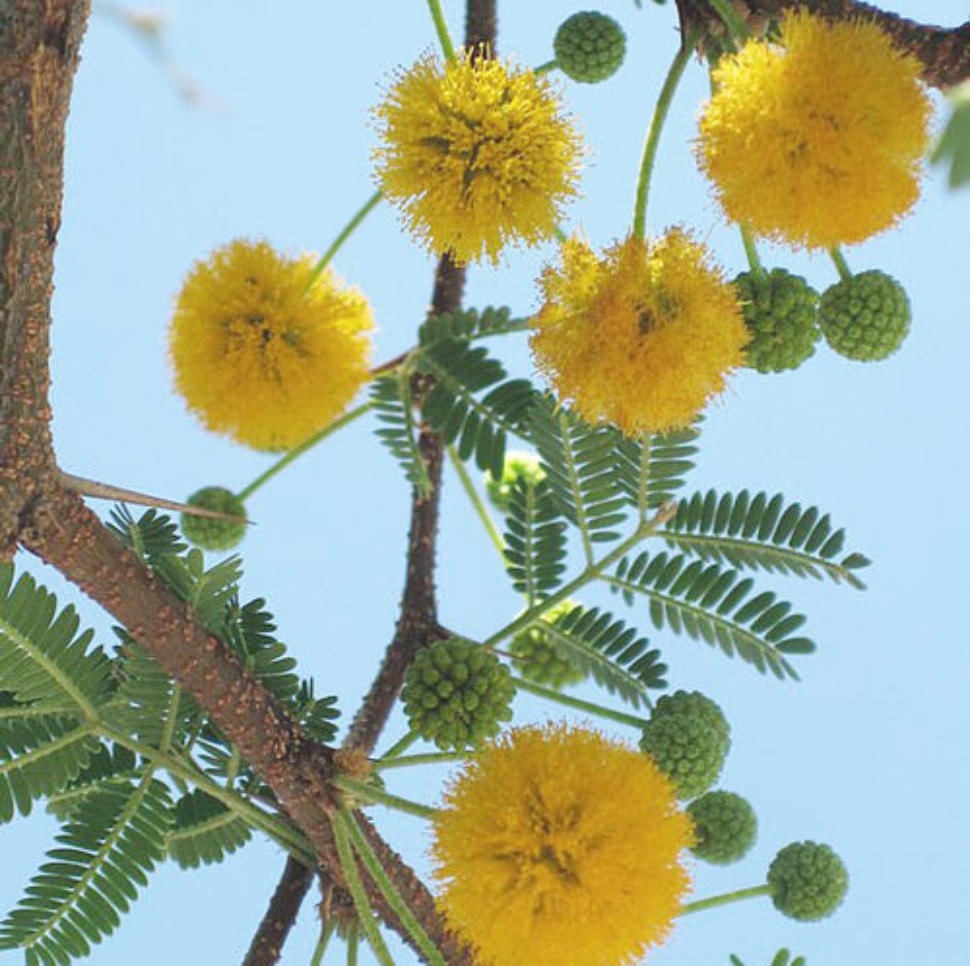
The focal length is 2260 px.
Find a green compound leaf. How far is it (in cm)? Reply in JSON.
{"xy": [763, 536], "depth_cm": 11.4}
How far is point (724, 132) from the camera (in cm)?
9.3
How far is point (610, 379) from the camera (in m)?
0.098
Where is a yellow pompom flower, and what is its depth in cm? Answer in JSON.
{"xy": [817, 132], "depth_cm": 9.1}
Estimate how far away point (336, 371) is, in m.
0.125
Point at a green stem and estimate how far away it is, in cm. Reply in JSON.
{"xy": [222, 796], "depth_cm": 10.8}
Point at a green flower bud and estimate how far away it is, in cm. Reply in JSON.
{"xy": [808, 881], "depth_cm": 11.7}
